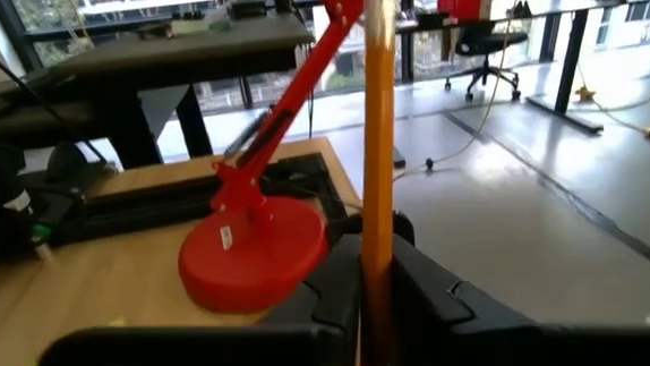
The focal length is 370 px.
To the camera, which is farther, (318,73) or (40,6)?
(40,6)

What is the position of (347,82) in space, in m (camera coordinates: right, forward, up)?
(0.213, 3.527, 0.958)

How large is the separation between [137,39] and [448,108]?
8.420ft

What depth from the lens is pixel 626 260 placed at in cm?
138.1

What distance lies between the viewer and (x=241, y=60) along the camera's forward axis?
0.671 metres

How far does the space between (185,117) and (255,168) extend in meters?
0.937

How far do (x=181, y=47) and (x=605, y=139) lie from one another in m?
2.518

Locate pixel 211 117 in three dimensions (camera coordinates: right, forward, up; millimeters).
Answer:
(-1034, 3415, 598)

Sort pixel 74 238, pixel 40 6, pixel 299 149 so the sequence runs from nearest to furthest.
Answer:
pixel 74 238 < pixel 299 149 < pixel 40 6

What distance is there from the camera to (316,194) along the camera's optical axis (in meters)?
0.429

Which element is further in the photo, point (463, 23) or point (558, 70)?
point (558, 70)

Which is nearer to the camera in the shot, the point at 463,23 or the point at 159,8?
the point at 463,23

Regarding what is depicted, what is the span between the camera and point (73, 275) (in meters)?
0.375

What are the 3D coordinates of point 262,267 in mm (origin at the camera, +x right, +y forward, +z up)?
(-54, 321, -73)

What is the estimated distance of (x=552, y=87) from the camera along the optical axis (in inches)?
117.68

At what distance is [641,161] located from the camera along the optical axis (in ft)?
6.400

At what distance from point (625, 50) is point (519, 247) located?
11.507 feet

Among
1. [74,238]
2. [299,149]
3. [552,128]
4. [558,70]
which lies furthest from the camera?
[558,70]

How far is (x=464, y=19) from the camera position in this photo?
1.913m

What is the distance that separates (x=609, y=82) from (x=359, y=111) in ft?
6.999

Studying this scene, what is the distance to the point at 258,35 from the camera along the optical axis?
2.372 feet

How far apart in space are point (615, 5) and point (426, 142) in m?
1.251

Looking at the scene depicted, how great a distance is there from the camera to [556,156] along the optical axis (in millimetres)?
2115
